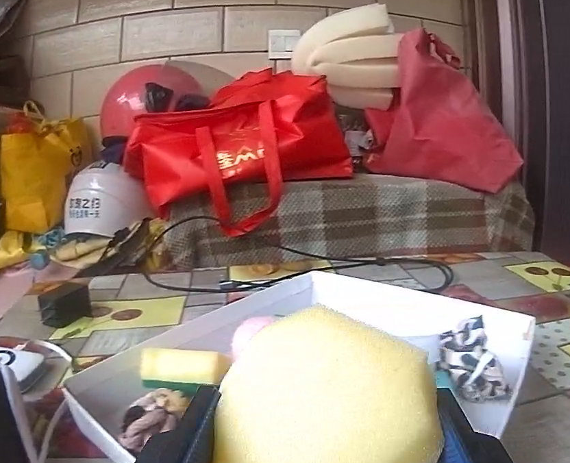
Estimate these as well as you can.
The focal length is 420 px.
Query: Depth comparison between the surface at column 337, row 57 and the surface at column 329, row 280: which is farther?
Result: the surface at column 337, row 57
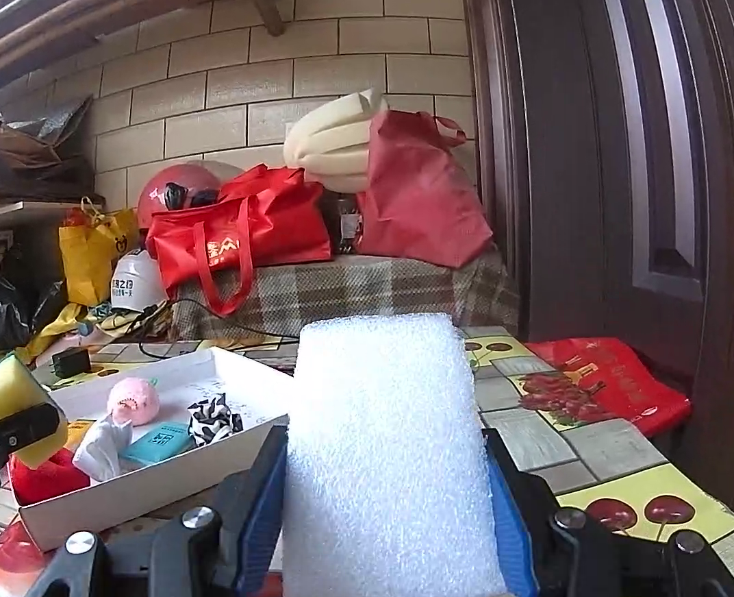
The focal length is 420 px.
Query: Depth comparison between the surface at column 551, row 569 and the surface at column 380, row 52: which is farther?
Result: the surface at column 380, row 52
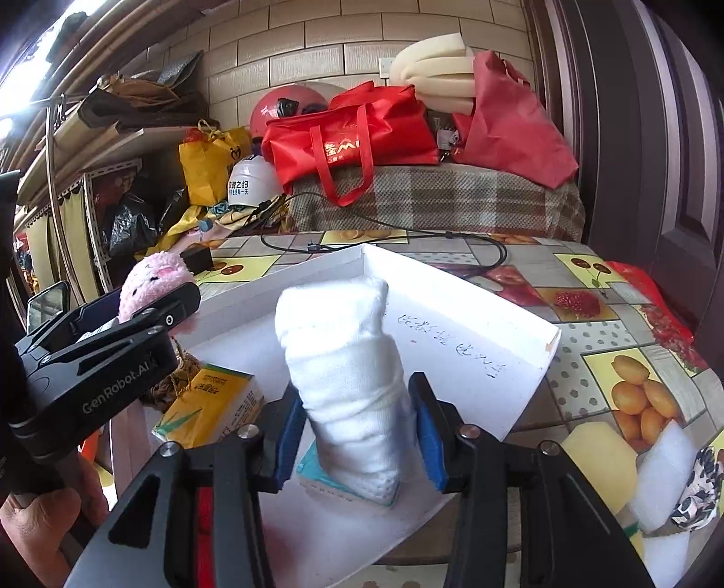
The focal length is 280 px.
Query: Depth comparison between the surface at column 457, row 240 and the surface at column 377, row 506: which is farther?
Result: the surface at column 457, row 240
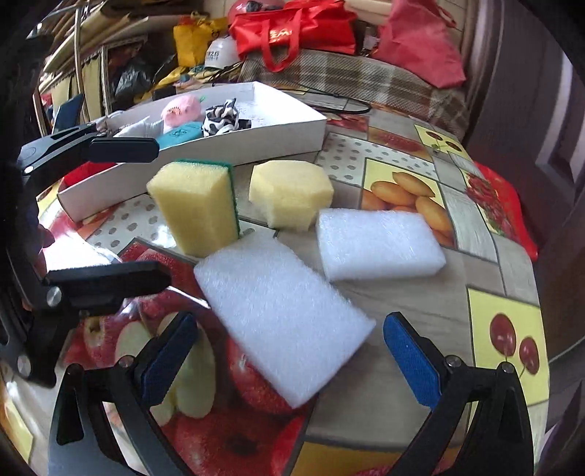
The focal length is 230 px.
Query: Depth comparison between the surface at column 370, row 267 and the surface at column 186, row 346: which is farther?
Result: the surface at column 370, row 267
